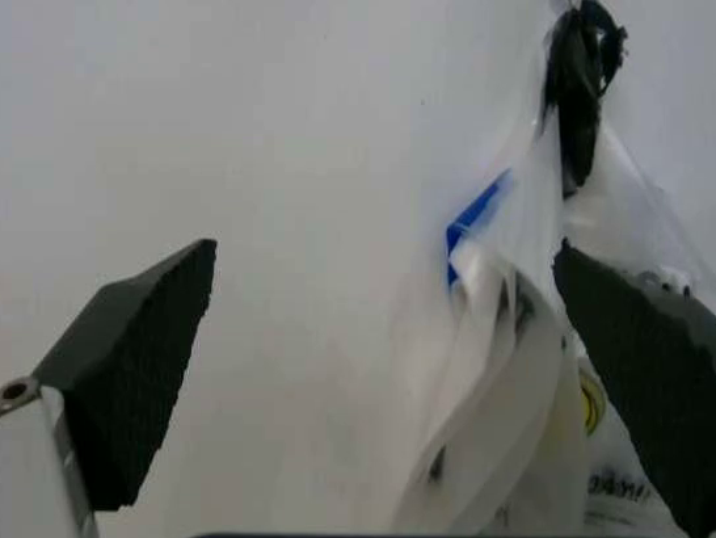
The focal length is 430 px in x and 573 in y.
**Question:** the depth at the surface at (x=190, y=515)?
**Answer:** 0.370 m

**Question:** How far is it from the surface at (x=607, y=207) over to the surface at (x=474, y=185)?
**Answer:** 0.120 m

**Question:** What depth does the camera see the surface at (x=409, y=125) at?
**Answer:** 0.361 m

